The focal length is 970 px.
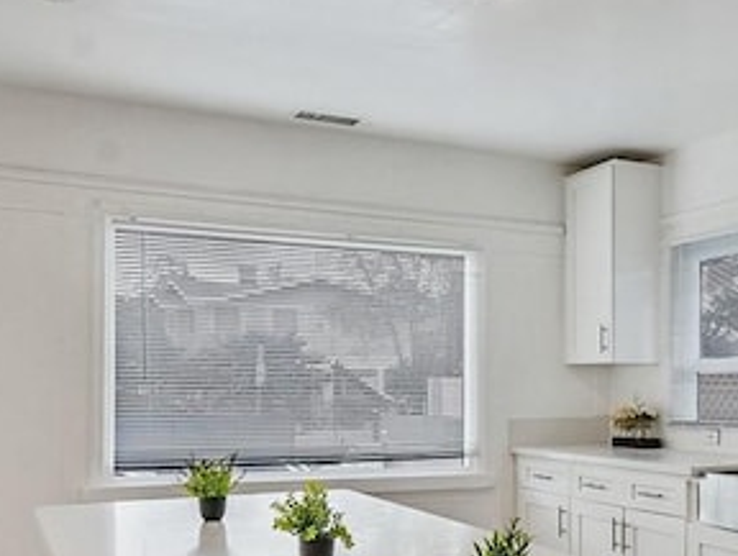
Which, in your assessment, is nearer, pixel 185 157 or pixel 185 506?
pixel 185 506

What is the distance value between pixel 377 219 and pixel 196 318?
1018 millimetres

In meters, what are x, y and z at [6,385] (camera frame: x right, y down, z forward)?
(-1.50, 0.47, 4.34)

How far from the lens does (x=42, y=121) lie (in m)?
4.51

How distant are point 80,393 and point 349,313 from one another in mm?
1312

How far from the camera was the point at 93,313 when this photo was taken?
4490 millimetres

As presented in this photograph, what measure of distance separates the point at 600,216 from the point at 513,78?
1298 mm

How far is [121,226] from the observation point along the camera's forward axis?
4.62 m

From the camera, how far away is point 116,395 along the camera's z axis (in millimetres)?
4526

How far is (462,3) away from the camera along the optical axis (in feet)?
10.7

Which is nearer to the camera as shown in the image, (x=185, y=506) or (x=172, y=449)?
(x=185, y=506)

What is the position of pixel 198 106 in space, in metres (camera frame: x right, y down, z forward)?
(-0.73, -0.74, 4.61)

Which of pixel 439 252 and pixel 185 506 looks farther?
pixel 439 252

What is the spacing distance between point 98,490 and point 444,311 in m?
1.91

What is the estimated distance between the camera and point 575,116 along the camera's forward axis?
450 centimetres

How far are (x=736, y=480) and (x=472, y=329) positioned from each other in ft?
6.37

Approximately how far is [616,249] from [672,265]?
0.32 metres

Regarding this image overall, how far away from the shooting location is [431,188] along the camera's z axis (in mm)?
5112

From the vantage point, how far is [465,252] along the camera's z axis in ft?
17.0

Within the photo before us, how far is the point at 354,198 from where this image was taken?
4.96 meters

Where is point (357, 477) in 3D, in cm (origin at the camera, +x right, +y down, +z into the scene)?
(-5, 100, 484)
